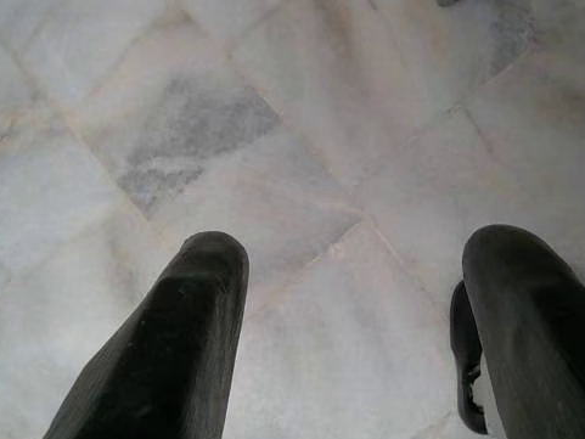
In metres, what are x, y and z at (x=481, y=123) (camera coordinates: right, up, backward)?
(0.245, 0.125, -0.628)

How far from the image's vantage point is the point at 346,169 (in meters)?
0.664

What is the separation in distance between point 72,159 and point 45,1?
10.14 inches

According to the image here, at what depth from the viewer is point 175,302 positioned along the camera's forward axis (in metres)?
0.072

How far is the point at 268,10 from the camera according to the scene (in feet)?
2.297

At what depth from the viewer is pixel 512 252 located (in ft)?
0.280

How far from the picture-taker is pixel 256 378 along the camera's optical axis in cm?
67.7

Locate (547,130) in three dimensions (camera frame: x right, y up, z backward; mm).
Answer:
(326, 113, -609)

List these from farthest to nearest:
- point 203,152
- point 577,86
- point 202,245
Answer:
1. point 203,152
2. point 577,86
3. point 202,245

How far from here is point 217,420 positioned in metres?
0.078

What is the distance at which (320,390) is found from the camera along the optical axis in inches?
25.86

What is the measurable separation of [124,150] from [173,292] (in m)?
0.714

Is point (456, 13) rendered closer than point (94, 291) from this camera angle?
Yes

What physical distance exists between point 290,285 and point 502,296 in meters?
0.599

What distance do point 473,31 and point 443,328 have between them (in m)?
0.392

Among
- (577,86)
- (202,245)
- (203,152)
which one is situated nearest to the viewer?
(202,245)

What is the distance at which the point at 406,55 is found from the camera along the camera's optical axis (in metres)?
0.653

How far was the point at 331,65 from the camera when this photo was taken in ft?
2.216

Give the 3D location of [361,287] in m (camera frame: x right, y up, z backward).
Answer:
(0.092, -0.090, -0.651)

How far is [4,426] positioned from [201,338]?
0.867 metres

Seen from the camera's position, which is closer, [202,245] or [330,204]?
[202,245]

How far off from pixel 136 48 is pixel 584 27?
2.020ft

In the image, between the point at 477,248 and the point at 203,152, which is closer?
the point at 477,248
